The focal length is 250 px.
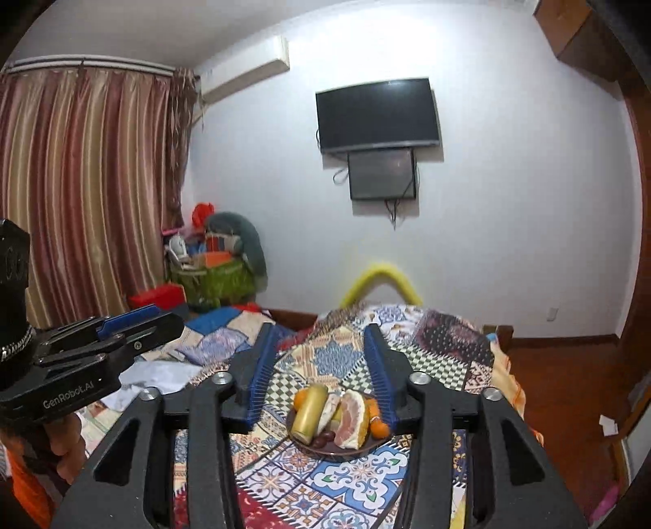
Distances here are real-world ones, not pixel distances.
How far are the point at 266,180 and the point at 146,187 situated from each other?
0.97 metres

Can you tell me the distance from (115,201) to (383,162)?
73.39 inches

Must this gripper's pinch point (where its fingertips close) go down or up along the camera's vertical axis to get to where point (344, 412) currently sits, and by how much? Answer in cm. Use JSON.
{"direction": "down", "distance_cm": 21.2}

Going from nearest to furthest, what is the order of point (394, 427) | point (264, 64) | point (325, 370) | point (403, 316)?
1. point (394, 427)
2. point (325, 370)
3. point (403, 316)
4. point (264, 64)

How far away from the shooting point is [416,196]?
1.30 metres

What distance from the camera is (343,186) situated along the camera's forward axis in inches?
59.58

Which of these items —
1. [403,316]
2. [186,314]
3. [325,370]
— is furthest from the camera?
[186,314]

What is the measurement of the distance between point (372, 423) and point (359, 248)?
1.30 metres

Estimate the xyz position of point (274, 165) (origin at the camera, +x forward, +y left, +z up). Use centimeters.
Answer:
(166.3, 30.9, 74.4)

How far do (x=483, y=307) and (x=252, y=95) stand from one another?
2242 mm

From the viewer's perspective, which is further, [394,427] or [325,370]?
[325,370]

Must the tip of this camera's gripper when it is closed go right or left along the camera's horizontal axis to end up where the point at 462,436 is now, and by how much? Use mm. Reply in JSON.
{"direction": "right", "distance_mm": 252}

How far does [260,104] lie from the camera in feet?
5.16

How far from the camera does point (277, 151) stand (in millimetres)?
1626

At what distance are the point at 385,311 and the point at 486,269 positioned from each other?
0.96 m

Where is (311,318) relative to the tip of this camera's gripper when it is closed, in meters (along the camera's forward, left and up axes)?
(0.976, 0.030, -0.176)

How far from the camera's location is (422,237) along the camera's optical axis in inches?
55.14

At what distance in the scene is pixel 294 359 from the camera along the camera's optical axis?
24.40 inches

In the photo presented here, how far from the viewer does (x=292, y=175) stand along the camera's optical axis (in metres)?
1.63

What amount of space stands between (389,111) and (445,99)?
1.207 feet

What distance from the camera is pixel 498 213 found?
1155 mm

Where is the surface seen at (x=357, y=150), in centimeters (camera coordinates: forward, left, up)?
(136.0, -23.0, 70.3)

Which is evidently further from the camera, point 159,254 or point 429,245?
point 159,254

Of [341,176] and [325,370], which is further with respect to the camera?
[341,176]

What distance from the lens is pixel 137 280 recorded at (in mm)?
1569

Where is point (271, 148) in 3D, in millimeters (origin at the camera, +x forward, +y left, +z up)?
(1639, 333, 871)

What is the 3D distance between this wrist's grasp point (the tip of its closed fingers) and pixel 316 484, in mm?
318
